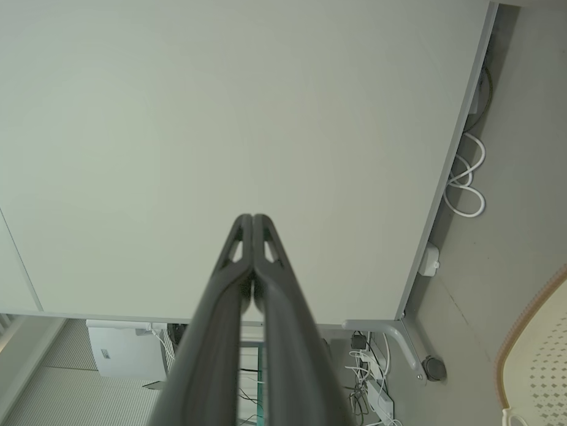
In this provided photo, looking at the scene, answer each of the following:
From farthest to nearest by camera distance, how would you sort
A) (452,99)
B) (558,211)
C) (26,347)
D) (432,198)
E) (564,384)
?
(26,347)
(432,198)
(452,99)
(558,211)
(564,384)

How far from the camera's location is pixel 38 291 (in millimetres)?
891

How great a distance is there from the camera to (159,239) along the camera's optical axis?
821 mm

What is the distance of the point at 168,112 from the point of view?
652 millimetres

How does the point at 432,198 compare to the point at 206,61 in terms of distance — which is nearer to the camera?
the point at 206,61

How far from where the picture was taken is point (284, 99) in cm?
65.8

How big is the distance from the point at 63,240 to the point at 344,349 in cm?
153.8

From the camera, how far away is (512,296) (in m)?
0.65

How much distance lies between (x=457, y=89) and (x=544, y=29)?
0.17m

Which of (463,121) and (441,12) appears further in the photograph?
(463,121)

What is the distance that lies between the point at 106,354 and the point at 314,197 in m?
1.24

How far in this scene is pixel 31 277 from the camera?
0.86 meters

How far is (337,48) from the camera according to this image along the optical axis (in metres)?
0.62

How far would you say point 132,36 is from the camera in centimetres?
57.0

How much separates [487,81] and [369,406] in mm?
1411

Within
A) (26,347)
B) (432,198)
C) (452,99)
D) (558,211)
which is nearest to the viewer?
(558,211)

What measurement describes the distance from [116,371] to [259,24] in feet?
5.11

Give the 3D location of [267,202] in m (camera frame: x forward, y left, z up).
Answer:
(0.783, 0.043, 0.028)

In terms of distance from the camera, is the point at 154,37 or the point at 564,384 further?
the point at 154,37

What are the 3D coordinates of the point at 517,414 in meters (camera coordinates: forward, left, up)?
(0.448, -0.342, -0.294)

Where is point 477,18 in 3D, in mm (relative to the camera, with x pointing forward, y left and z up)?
(608, -389, 391)

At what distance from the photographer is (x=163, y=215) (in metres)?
0.78

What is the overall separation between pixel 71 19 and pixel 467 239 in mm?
1034
